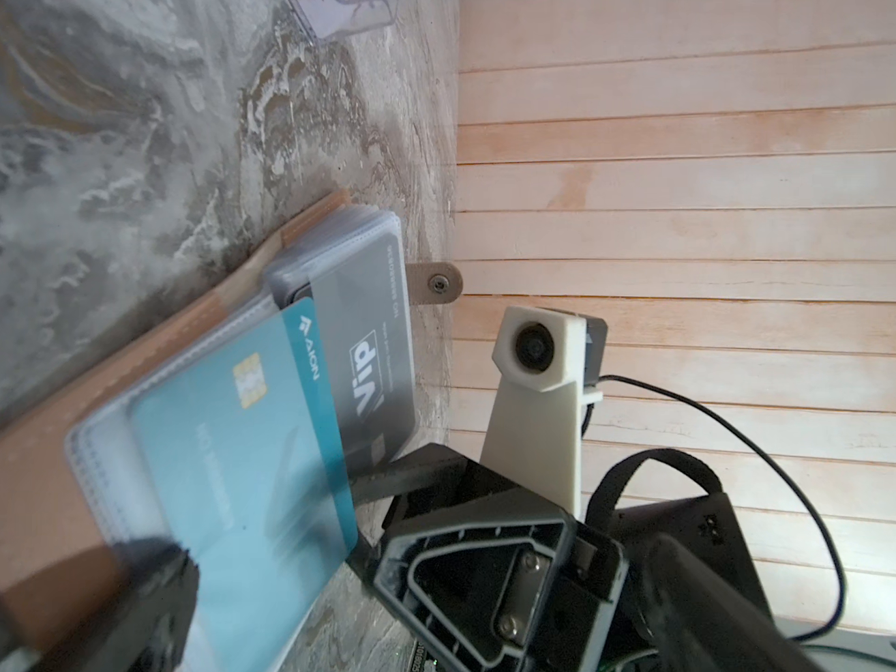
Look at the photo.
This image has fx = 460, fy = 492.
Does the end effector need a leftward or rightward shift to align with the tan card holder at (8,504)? left
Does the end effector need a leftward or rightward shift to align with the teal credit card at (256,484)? left
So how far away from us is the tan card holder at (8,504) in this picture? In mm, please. approx. 69 millimeters
